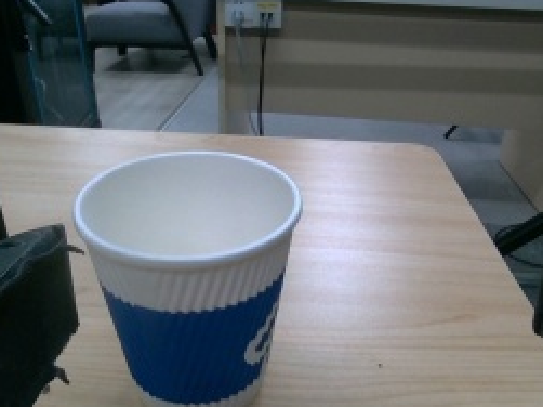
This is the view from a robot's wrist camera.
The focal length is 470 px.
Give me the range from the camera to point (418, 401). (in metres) The depth is 0.20 m.
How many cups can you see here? There is one cup.
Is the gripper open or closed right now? The gripper looks open, with its dark fingers far apart at the left and right edges.
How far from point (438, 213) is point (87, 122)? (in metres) Looks like 1.95 m.
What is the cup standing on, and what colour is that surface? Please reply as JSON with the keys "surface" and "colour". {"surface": "wooden table", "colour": "light brown"}
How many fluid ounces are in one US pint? 16 US fluid ounces
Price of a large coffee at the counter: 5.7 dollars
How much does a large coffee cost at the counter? A large coffee costs 5.7 dollars.
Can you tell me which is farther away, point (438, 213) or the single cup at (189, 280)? Probably point (438, 213).
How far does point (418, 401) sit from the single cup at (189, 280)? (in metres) Around 0.13 m.
